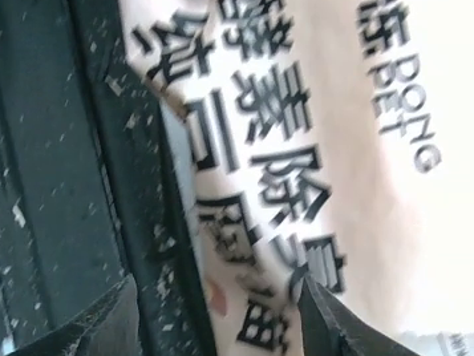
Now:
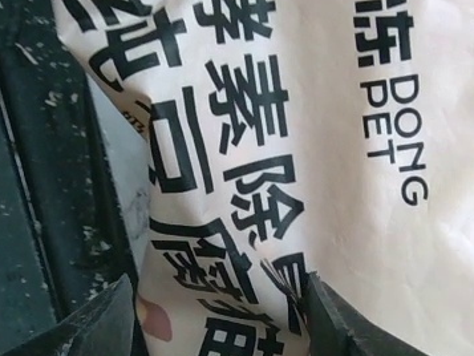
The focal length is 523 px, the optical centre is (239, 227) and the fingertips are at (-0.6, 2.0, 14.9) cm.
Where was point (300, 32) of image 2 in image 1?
[314, 41]
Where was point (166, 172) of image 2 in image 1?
[198, 155]
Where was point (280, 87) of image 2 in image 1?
[302, 89]
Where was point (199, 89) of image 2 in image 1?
[228, 93]
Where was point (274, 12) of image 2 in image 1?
[291, 29]
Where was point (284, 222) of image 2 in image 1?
[314, 205]
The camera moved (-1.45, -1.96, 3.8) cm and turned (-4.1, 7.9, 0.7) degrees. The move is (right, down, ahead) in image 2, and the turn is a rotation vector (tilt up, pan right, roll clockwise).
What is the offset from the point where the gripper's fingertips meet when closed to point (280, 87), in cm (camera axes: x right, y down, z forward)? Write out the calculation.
Same point in image 1: (302, 89)
Lens distortion: small
Corrected for the turn = (302, 89) rotated by (4.1, -7.9, -0.7) degrees = (228, 49)
Parallax in x = 228 - 280 = -52 px
Pixels from centre = 228 - 239 = -11 px
Depth = (focal length * move right - pixels from centre * move ahead) / parallax = (523 * (-1.45) - (-11) * 3.8) / (-52) = (-758.35 - (-41.8)) / (-52) = -716.55 / (-52) = 13.8 cm
Right of the camera = (x - centre x) * depth / focal length = (280 - 239) * 13.8 / 523 = 1.1 cm
Down from the camera = (y - centre y) * depth / focal length = (87 - 227) * 13.8 / 523 = -3.7 cm
Offset = (right, down, depth) - fingertips = (1.1, -3.7, 13.8) - (-0.6, 2.0, 14.9) = (1.7, -5.7, -1.1) cm
Between the fingers? no
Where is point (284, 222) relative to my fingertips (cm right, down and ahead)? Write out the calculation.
Same point in image 1: (314, 205)
Lens distortion: small
Corrected for the turn = (314, 205) rotated by (4.1, -7.9, -0.7) degrees = (241, 167)
Parallax in y = 167 - 222 = -55 px
Pixels from centre = 167 - 227 = -60 px
Depth = (focal length * move down - pixels from centre * move ahead) / parallax = (523 * (-1.96) - (-60) * 3.8) / (-55) = (-1025.08 - (-228)) / (-55) = -797.08 / (-55) = 14.5 cm
Right of the camera = (x - centre x) * depth / focal length = (284 - 239) * 14.5 / 523 = 1.2 cm
Down from the camera = (y - centre y) * depth / focal length = (222 - 227) * 14.5 / 523 = -0.1 cm
Offset = (right, down, depth) - fingertips = (1.2, -0.1, 14.5) - (-0.6, 2.0, 14.9) = (1.8, -2.1, -0.4) cm
Between the fingers? maybe
